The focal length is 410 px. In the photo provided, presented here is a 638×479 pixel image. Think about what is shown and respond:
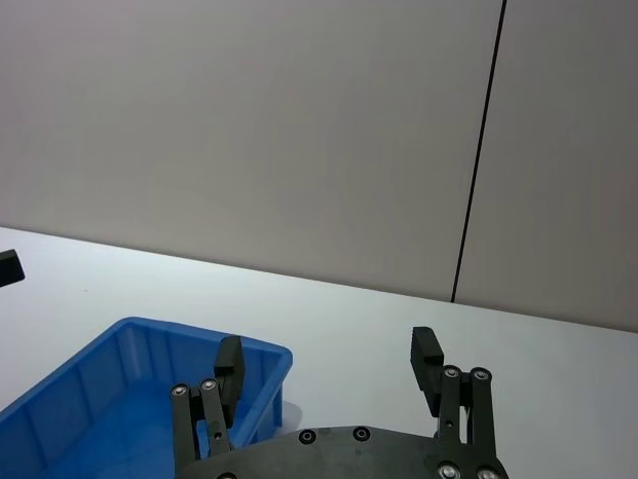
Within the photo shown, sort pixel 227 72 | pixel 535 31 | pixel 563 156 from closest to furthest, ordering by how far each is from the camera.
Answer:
pixel 535 31 < pixel 563 156 < pixel 227 72

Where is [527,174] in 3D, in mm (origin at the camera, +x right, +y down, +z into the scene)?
(248, -78, 481)

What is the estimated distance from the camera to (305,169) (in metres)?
0.565

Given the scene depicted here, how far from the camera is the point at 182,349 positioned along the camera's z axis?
0.380m

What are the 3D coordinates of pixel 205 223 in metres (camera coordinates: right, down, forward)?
(-0.181, -0.026, 0.647)

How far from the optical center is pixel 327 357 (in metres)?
0.457

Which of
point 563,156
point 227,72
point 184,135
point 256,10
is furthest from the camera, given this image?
point 184,135

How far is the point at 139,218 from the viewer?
0.682 meters

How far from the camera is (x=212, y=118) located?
1.888 feet

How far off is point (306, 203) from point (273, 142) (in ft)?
0.317

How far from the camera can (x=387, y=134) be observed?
1.691 ft

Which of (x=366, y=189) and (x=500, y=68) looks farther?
(x=366, y=189)

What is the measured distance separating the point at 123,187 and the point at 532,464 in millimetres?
661

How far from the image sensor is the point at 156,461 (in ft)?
1.080

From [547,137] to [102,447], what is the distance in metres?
0.545

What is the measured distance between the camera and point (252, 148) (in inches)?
22.68

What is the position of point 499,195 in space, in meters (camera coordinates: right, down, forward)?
(0.224, -0.054, 0.500)

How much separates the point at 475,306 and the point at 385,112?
289 mm

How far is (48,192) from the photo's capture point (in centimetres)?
71.8

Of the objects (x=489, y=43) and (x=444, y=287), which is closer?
(x=489, y=43)

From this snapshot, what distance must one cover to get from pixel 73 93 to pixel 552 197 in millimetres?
699

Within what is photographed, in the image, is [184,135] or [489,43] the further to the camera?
[184,135]

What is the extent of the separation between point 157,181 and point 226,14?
0.270 metres
